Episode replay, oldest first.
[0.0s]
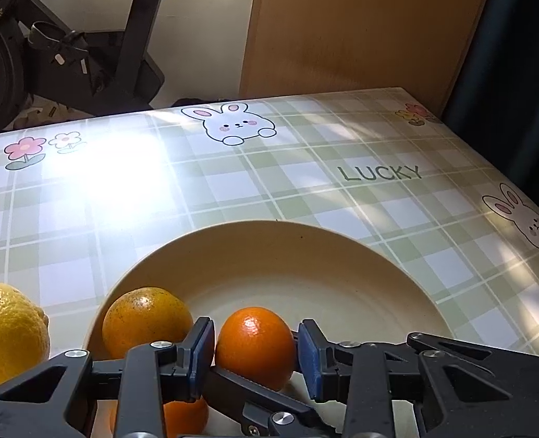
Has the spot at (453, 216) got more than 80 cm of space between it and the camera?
no

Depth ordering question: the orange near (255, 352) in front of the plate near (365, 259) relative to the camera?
yes

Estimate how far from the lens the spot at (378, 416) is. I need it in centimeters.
The camera is 6.7 cm from the spot at (378, 416).

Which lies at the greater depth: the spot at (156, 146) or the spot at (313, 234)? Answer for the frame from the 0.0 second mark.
The spot at (156, 146) sits farther back.

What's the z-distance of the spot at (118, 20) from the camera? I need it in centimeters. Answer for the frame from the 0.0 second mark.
I'd say 107.6 cm.

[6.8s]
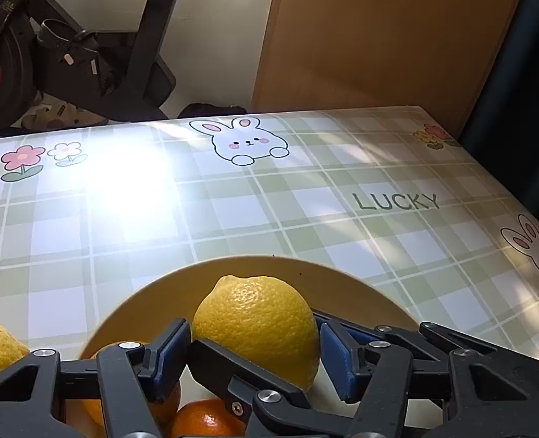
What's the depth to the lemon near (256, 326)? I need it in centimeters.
The camera is 13.2 cm from the lemon near (256, 326).

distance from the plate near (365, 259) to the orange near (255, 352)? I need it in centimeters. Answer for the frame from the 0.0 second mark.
roughly 11.4 cm

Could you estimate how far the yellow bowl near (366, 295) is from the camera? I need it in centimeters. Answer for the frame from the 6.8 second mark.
Roughly 20.6 cm.

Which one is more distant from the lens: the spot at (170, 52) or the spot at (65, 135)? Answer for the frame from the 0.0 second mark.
the spot at (170, 52)

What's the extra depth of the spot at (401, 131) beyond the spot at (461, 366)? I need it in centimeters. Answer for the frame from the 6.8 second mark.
It's 34.0 cm deeper.

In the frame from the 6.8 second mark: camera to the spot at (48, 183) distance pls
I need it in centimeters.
Around 25.2 cm.

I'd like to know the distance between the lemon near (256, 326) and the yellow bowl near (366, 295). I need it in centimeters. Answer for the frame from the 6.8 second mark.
Close to 9.3 cm.

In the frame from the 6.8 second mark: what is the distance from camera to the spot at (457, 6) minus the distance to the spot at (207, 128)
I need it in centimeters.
5.3 cm behind.

